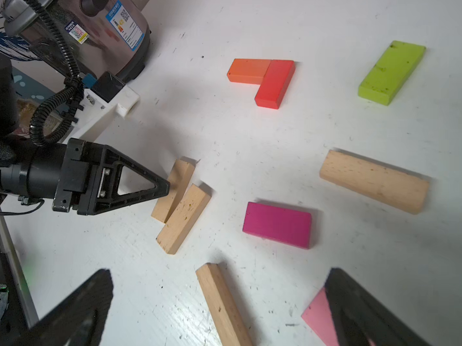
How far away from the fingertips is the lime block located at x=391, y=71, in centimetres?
24.3 cm away.
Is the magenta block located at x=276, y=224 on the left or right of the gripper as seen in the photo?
Right!
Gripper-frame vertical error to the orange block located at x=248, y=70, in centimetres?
In gripper coordinates, the vertical correction needed to align with the orange block located at x=248, y=70 is 5.2 cm up.
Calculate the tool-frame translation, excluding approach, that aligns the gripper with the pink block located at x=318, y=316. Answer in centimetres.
The sideways and vertical offset from the gripper's axis to the pink block located at x=318, y=316 is 7.4 cm to the right and 8.7 cm down.
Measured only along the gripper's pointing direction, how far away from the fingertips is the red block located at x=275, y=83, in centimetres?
Estimated 21.8 cm.
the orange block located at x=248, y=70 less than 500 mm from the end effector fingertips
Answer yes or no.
yes
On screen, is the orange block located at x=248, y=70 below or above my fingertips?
In the photo, the orange block located at x=248, y=70 is above the fingertips.
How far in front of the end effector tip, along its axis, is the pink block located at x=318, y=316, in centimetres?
3.4 cm in the pointing direction.
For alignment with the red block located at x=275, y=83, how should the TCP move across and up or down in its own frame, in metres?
To center the red block located at x=275, y=83 on the tool axis, the gripper moves 0.068 m to the right and 0.042 m up.
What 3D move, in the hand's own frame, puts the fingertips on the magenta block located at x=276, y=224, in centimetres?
It's 5.2 cm to the right, 5.7 cm down and 9.4 cm forward.
